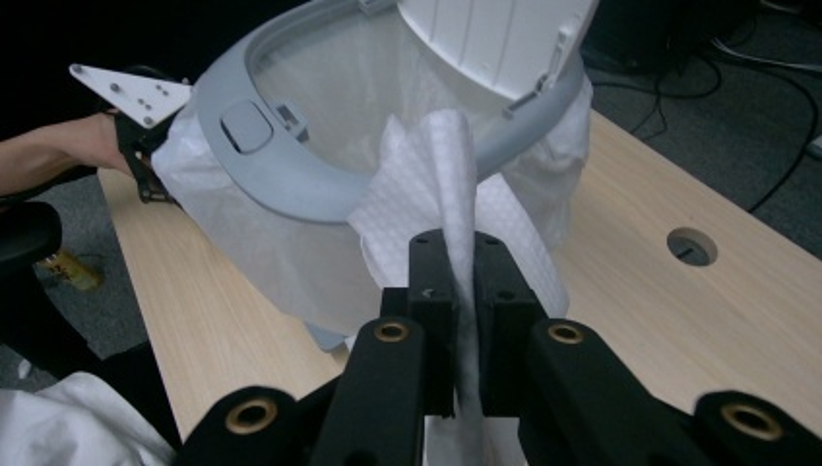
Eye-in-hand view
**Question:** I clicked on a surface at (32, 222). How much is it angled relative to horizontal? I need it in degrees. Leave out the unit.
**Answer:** 14

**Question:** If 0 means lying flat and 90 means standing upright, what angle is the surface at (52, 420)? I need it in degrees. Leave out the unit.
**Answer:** 33

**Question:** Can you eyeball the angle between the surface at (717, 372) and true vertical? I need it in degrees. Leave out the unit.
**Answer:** 90

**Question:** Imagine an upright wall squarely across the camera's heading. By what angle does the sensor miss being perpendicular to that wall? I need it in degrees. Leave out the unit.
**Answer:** 35

